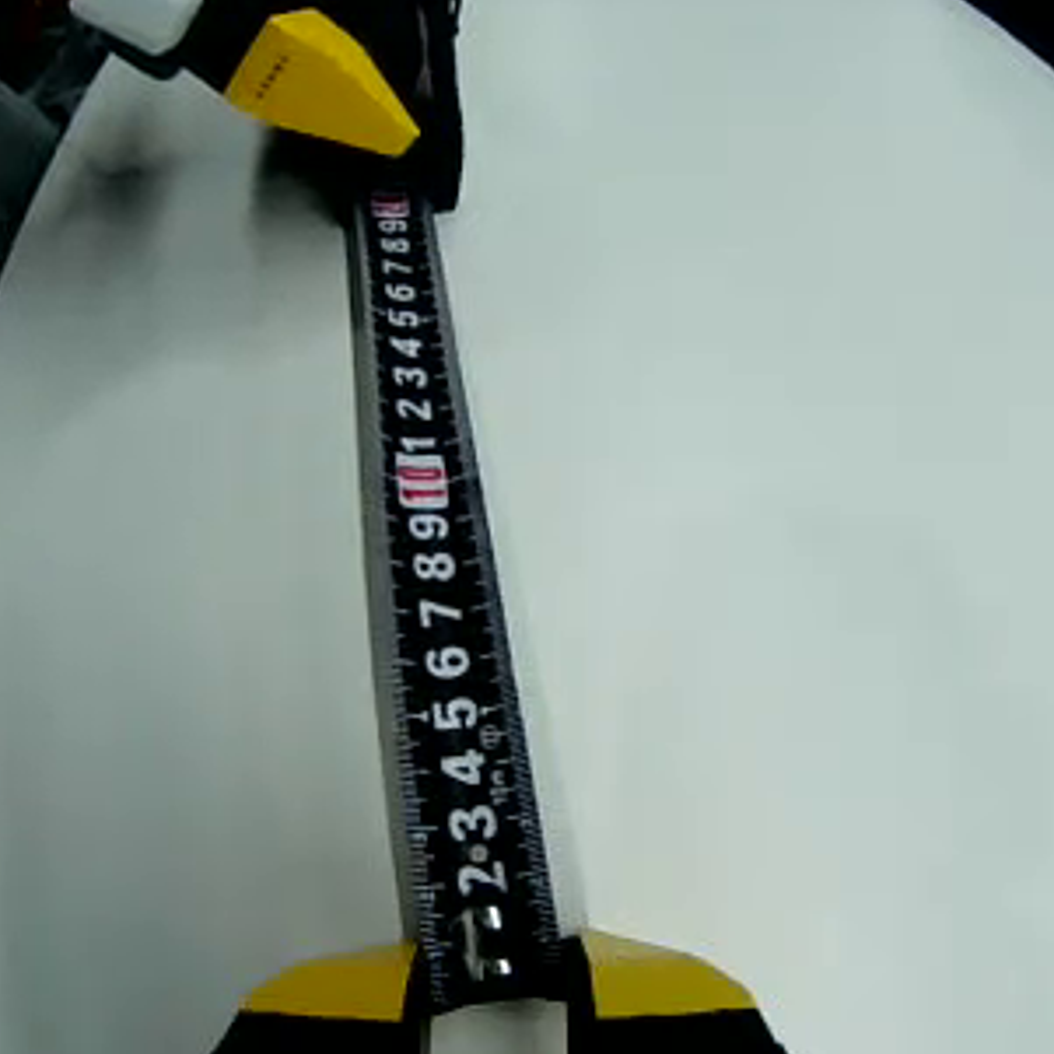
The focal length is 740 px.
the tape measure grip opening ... 2.5 cm.
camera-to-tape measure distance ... 12.2 cm.
